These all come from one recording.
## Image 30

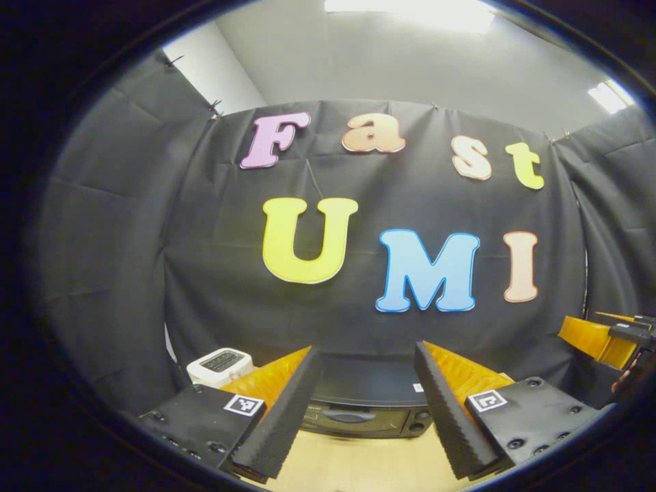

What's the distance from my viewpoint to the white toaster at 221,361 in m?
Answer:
0.51m
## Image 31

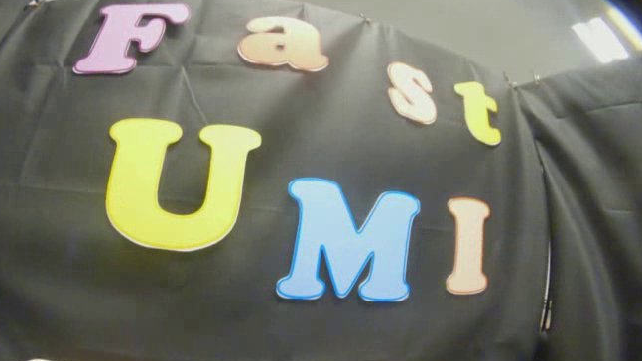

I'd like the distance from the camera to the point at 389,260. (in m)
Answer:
0.78m
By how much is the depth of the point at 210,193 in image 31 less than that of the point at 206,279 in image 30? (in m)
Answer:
0.14m
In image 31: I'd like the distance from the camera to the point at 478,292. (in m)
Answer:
0.88m
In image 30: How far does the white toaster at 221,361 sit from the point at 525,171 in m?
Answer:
1.50m
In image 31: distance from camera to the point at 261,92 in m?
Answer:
0.79m
